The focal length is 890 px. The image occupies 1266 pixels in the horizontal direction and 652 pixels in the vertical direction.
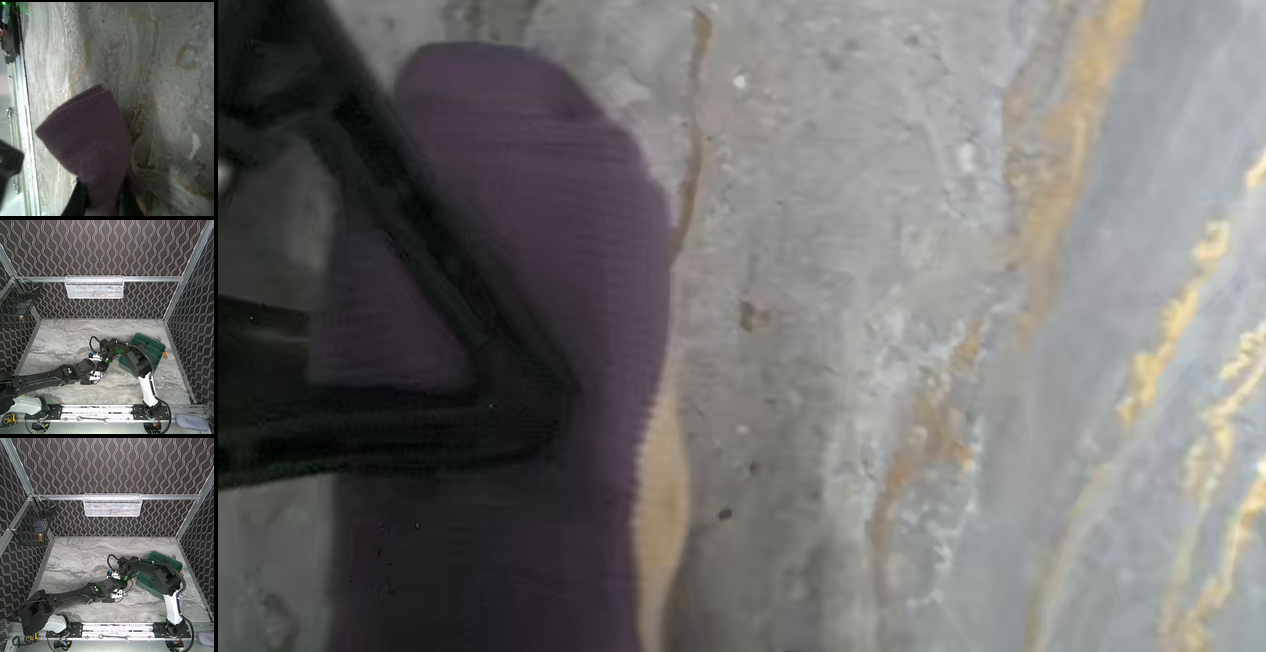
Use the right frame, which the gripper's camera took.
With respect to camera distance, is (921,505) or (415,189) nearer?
(415,189)

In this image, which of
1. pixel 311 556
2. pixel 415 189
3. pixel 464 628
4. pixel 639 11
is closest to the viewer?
pixel 415 189

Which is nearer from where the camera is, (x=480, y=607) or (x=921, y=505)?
(x=480, y=607)

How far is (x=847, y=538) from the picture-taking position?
15.9 cm

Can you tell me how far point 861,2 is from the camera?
143 mm

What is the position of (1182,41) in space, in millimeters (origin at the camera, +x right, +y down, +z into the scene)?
(59, -38, 137)

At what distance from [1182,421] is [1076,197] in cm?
3.3

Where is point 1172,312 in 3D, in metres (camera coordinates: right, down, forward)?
(0.058, -0.003, 0.143)

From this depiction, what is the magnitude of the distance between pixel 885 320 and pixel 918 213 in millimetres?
17

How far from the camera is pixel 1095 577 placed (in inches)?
6.00

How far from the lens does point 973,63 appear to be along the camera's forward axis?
14.2cm

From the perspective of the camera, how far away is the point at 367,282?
0.383ft

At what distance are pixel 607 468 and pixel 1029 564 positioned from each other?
0.217ft

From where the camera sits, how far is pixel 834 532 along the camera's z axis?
6.28 inches

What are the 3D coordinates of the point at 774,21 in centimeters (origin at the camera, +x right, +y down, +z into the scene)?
(0.4, -4.7, 14.6)

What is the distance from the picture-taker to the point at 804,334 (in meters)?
0.15

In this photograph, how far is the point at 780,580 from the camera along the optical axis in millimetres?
163

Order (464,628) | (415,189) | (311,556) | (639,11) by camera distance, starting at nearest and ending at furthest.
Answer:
(415,189), (464,628), (639,11), (311,556)

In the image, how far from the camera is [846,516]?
159 mm

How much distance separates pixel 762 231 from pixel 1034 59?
0.05m

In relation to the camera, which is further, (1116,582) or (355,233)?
(1116,582)

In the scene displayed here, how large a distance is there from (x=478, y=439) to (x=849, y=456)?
6.2 cm

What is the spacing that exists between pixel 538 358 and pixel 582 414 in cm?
1.2
